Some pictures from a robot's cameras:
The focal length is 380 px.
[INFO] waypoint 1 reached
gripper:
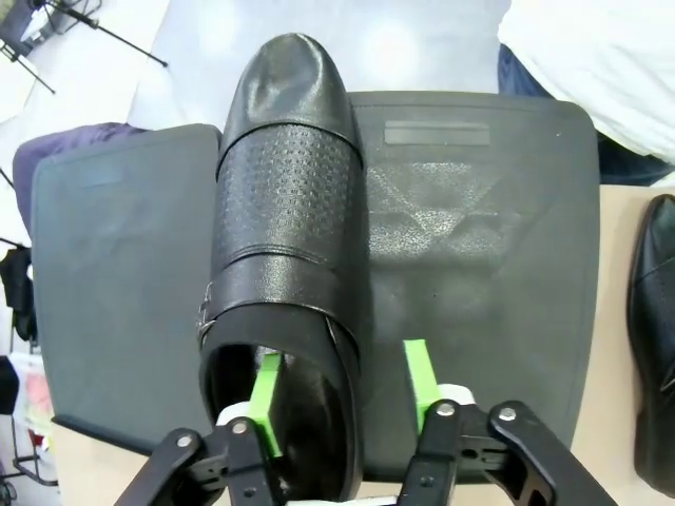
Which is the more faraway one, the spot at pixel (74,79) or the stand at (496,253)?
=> The spot at pixel (74,79) is the more distant one.
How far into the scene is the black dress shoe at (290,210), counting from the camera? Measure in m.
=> 0.160 metres from the camera.
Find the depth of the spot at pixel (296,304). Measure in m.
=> It's 0.137 metres away.
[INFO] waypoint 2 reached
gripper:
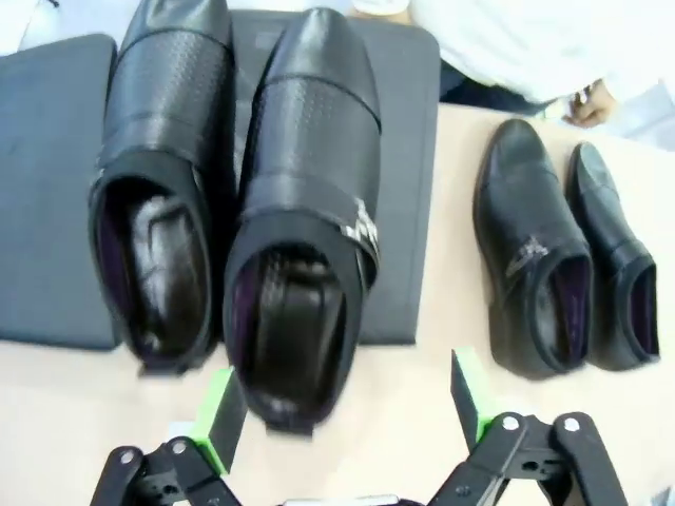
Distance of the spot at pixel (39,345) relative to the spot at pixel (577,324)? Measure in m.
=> About 0.471 metres, straight-line.
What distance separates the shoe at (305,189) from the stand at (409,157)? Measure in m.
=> Close to 0.128 metres.
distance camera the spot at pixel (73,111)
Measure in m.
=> About 0.218 metres from the camera.
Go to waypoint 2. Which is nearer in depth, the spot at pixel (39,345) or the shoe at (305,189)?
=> The shoe at (305,189), by the look of it.
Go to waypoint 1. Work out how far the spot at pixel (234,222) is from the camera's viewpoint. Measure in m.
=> About 0.166 metres.
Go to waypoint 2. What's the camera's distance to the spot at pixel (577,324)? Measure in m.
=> It's 0.298 metres away.
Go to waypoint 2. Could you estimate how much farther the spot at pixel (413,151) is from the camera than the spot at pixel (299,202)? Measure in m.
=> Close to 0.104 metres.
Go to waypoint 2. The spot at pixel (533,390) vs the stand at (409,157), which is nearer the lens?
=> The stand at (409,157), by the look of it.
